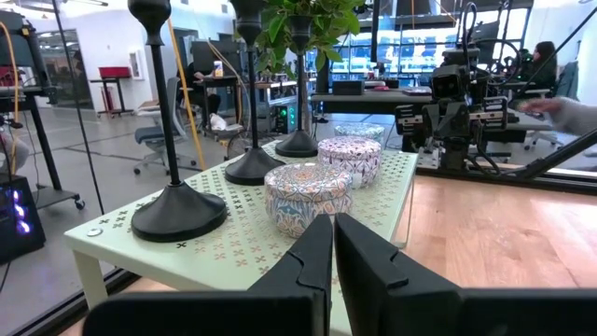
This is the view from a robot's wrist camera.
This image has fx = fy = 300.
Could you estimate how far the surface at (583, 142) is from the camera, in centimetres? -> ~58.6 cm.
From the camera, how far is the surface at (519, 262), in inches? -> ~15.5 in.
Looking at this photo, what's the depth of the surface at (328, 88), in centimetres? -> ~117.5 cm.
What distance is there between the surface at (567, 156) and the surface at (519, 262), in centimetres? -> ~36.2 cm.
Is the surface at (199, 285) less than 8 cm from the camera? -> No.
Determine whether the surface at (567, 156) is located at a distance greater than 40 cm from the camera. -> Yes.
